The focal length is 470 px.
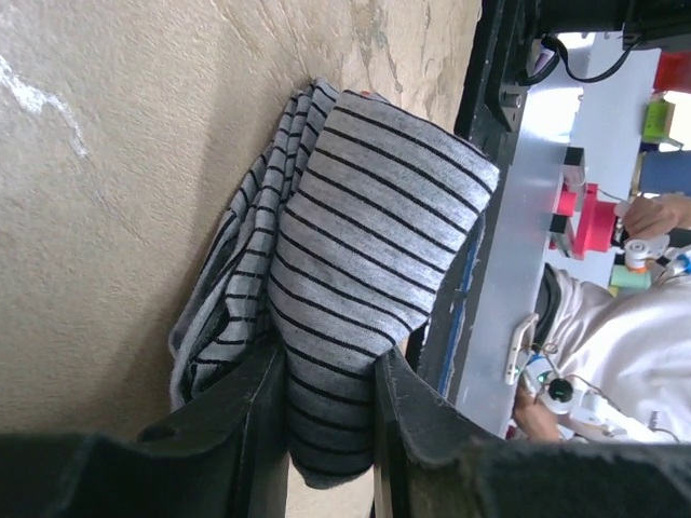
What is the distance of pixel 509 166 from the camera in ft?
1.306

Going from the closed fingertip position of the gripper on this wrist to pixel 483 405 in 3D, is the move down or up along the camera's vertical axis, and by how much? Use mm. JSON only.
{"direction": "down", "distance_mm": 140}

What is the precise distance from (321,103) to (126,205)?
0.067 meters

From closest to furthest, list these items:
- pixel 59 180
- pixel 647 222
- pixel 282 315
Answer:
pixel 59 180, pixel 282 315, pixel 647 222

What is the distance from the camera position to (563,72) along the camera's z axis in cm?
54.8

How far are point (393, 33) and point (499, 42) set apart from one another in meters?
0.150

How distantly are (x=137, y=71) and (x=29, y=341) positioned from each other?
58 millimetres

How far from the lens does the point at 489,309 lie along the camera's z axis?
443 millimetres

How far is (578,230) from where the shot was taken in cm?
95.9

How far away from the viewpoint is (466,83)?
302mm

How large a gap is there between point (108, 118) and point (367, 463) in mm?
101

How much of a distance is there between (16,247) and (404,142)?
0.275 ft

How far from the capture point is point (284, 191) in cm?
13.2

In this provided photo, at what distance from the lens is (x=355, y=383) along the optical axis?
11.6cm

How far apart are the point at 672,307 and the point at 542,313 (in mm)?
286

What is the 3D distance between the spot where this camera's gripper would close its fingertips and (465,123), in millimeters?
209

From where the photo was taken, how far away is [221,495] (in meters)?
0.061

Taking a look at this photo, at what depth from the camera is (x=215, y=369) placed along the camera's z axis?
11.4 centimetres

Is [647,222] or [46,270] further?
[647,222]

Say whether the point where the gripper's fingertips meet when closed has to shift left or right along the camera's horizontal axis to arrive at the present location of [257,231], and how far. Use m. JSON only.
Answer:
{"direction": "left", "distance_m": 0.019}

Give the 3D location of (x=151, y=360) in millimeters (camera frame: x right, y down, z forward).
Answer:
(-48, 25, 116)

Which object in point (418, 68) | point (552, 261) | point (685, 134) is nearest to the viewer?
point (418, 68)

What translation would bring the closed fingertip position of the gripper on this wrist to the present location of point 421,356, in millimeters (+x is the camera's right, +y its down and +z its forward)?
(53, 39, 154)

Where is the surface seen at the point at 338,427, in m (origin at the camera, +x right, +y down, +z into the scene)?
(-0.002, 0.042, 0.117)

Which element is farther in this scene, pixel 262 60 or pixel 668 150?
pixel 668 150

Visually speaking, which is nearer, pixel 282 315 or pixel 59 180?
pixel 59 180

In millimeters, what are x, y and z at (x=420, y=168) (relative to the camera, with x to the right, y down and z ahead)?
(18, -22, 114)
